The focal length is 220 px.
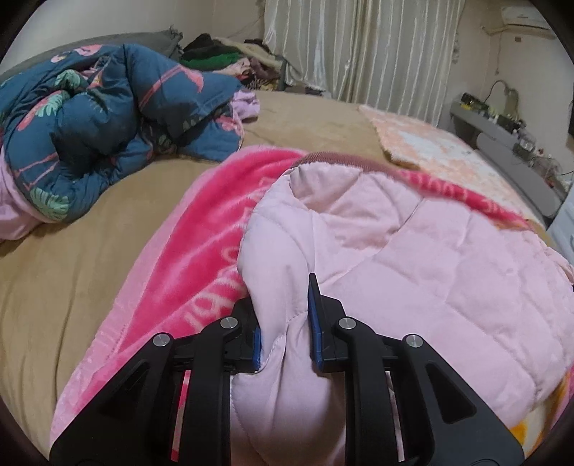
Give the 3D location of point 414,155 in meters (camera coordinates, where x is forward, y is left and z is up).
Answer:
(0.595, -0.409, 0.233)

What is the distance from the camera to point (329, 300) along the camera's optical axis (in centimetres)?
9.9

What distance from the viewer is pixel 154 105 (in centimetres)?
37.5

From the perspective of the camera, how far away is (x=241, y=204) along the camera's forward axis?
327mm

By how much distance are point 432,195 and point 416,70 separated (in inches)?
92.32

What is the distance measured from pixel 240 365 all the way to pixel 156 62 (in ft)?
1.862

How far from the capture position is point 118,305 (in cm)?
20.1

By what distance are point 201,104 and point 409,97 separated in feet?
7.997

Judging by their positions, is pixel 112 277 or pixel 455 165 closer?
pixel 112 277

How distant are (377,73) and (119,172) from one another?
2.440 meters

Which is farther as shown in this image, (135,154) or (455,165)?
(455,165)

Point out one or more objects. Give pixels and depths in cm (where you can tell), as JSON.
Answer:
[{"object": "bright pink fleece blanket", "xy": [201, 251], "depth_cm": 25.7}, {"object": "tan bed", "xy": [72, 286]}, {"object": "crumpled dark blue floral duvet", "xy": [107, 118]}, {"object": "pale pink quilted jacket", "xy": [394, 251]}]

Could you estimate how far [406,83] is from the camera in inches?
69.68

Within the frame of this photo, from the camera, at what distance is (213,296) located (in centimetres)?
20.7

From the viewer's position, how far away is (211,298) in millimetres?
205

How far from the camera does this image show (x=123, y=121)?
353 millimetres

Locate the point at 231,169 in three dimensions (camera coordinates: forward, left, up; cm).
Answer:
(36.4, 9.5, 10.2)

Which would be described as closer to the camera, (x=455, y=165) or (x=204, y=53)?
(x=455, y=165)
